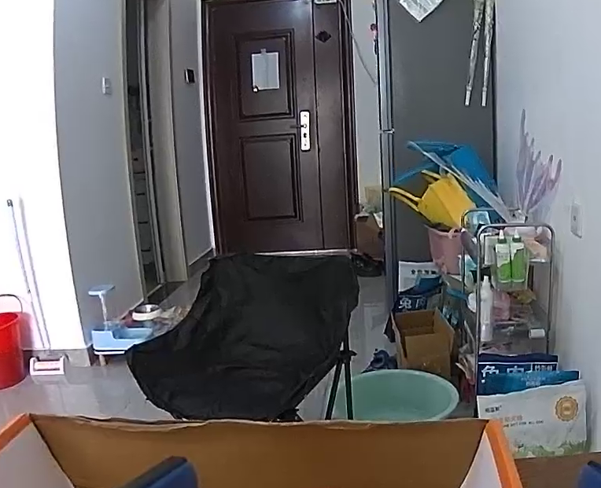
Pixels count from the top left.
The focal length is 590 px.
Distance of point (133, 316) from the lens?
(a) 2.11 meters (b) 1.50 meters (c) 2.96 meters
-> c
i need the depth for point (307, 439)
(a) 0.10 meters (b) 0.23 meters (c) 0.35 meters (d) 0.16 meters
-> c
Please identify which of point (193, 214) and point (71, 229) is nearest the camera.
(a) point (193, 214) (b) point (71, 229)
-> b
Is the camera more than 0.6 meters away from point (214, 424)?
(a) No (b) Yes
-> a
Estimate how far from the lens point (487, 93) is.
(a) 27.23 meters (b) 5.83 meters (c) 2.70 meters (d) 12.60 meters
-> c
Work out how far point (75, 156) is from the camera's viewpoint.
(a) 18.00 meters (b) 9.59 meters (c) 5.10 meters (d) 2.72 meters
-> d
